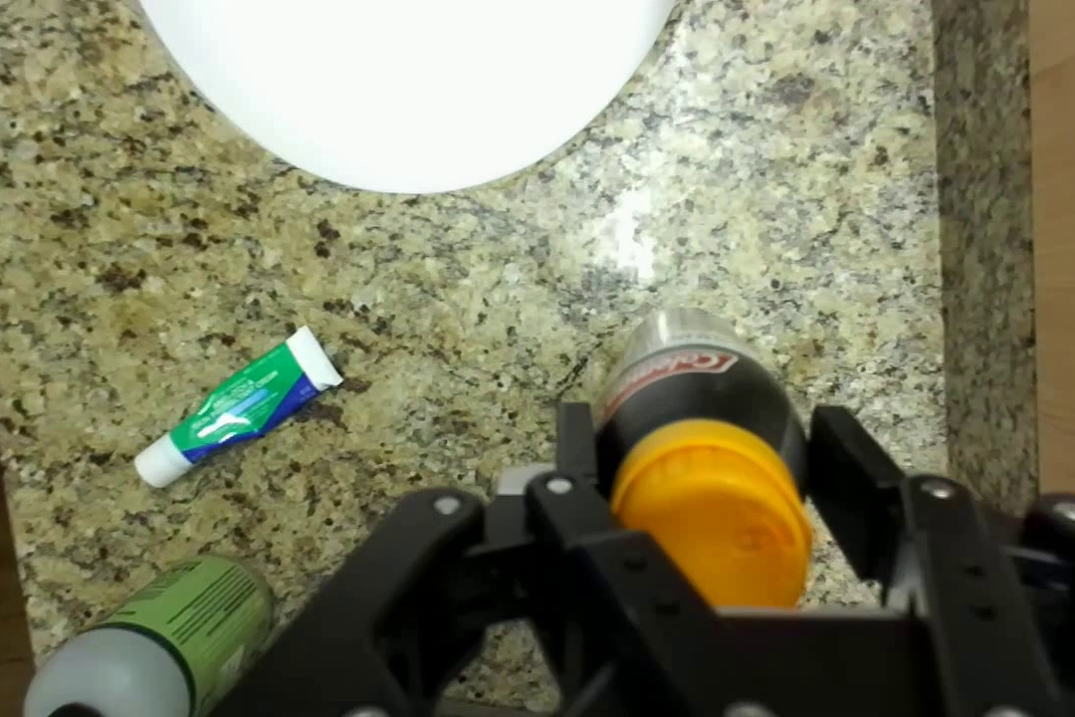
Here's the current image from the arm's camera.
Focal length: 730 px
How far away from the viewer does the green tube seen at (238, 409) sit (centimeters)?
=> 39.8 centimeters
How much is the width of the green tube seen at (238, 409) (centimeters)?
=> 3.3 centimeters
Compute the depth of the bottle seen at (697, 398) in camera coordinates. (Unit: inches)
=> 5.9 inches
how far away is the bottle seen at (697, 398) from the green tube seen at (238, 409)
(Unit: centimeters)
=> 32.5 centimeters
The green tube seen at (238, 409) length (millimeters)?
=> 118 millimeters
